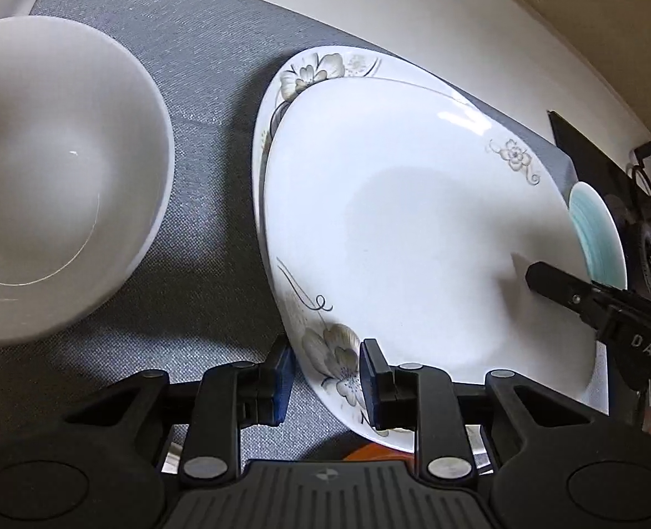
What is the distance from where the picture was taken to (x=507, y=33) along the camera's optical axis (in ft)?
1.315

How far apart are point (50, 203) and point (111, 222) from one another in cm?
3.7

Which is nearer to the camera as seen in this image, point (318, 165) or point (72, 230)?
point (72, 230)

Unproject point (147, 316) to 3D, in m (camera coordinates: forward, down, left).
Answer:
(0.167, 0.023, 0.077)

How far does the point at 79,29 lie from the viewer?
0.117 metres

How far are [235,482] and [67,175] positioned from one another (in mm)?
160

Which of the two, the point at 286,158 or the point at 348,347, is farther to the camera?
the point at 286,158

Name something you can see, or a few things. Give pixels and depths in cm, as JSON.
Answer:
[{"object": "top plate", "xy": [422, 233], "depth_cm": 21.5}, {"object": "grey mat", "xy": [200, 45], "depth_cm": 20.3}, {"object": "white bowl", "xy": [19, 178], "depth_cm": 14.4}]

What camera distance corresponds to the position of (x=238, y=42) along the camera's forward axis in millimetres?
216

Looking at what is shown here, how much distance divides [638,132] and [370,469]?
2.472 feet

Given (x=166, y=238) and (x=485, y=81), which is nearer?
(x=166, y=238)

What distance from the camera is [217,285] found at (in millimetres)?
185

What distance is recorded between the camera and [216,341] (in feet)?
0.589

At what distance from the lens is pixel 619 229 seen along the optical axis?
428 mm

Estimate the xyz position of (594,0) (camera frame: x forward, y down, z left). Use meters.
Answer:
(0.333, -0.305, -0.315)

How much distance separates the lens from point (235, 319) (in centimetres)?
18.6

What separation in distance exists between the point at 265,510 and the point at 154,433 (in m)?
0.036

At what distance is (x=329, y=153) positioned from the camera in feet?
0.671
